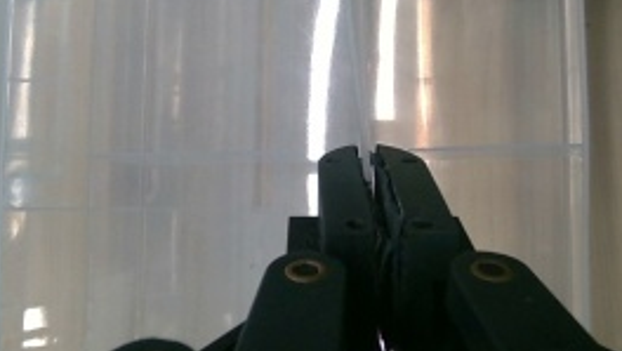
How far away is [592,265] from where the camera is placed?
0.264 meters

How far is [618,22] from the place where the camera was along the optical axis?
10.24 inches

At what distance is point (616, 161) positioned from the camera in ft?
0.854

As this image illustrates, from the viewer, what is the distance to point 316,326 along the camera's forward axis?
6.4 cm

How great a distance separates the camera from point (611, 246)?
0.261 m

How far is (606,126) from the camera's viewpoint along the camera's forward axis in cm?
26.2

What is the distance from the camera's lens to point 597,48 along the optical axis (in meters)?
0.264

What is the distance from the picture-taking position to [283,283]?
72mm

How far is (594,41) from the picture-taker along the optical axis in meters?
0.264
